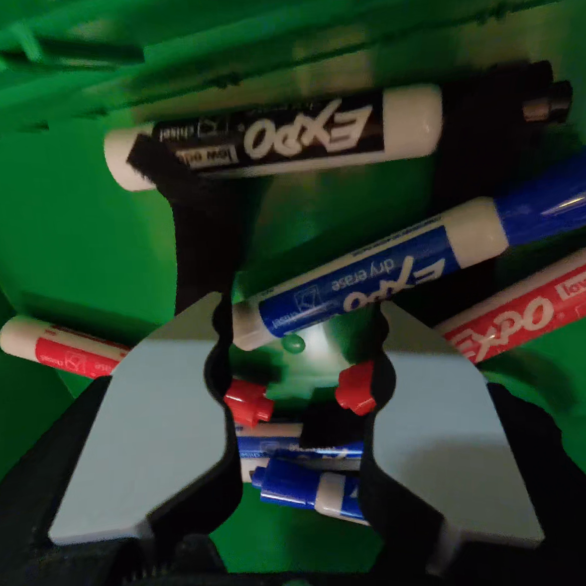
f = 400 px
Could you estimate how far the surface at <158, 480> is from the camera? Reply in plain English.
Approximately 67 millimetres.
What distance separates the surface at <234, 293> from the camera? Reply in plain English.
156 millimetres, roughly.
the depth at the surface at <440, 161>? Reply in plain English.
It's about 109 millimetres away.
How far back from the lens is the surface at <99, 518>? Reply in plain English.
I'd say 61 millimetres.
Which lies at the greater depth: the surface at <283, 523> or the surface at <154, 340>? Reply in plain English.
Probably the surface at <283, 523>.
